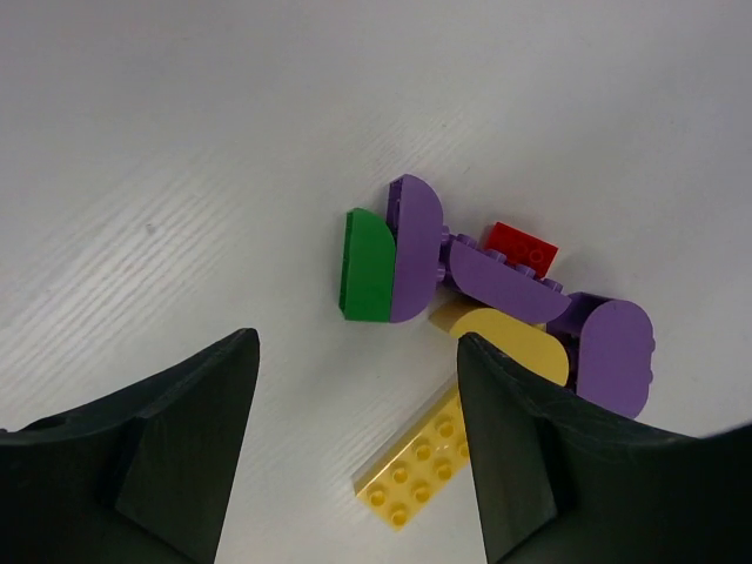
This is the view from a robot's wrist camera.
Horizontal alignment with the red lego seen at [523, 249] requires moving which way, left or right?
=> right
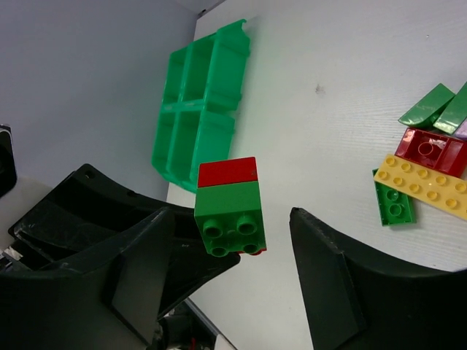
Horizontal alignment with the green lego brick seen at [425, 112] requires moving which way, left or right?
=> right
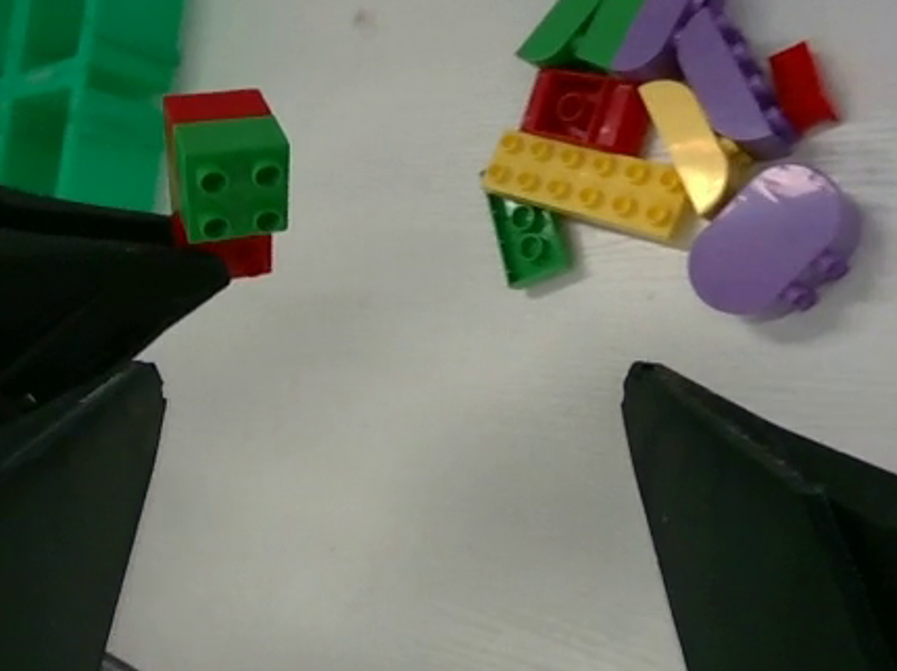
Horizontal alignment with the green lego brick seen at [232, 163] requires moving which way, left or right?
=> left
